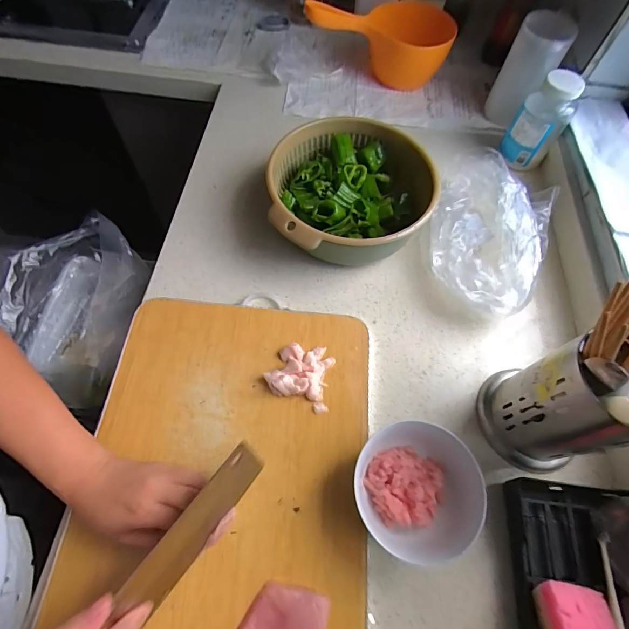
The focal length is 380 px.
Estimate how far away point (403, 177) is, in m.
0.51
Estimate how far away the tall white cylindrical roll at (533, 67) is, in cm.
65.8
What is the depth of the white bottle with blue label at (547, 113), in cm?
61.4
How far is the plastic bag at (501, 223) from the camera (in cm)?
53.7
